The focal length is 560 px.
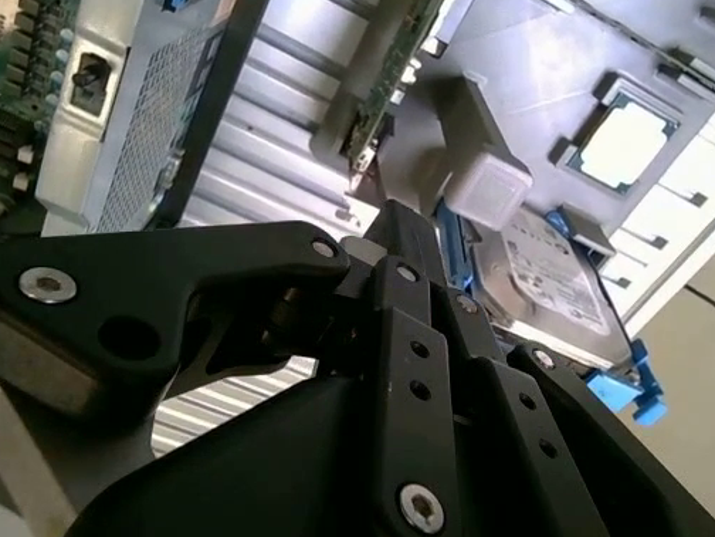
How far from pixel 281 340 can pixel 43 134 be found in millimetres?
309

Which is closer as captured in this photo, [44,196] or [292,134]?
[44,196]

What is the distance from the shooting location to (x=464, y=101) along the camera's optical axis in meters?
0.30

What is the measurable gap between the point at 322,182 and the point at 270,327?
0.930 ft

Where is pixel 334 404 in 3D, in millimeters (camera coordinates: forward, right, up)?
(82, -3, -20)

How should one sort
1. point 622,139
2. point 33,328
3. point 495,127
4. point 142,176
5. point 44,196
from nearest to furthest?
point 33,328 → point 44,196 → point 495,127 → point 142,176 → point 622,139

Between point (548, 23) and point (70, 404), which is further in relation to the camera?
point (548, 23)

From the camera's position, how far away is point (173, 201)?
37.0 cm

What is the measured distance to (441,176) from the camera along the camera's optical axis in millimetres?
339

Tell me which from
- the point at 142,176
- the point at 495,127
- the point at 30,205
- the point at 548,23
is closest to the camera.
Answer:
the point at 495,127

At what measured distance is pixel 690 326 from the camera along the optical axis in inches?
62.62

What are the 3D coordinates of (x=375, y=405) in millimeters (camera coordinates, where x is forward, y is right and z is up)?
(74, 2, -18)

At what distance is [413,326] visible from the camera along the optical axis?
0.315 ft

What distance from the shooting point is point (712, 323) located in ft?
5.20

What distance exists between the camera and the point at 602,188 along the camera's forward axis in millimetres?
367

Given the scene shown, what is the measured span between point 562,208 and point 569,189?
0.01 m

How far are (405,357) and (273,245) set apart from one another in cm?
3.5

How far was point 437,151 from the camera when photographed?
0.36m

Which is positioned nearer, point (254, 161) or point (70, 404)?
point (70, 404)

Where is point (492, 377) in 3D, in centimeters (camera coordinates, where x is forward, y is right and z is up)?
(9.4, 2.3, -1.8)

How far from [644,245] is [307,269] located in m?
0.37

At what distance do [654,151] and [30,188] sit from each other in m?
0.39

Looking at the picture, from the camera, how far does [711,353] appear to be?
1646 mm
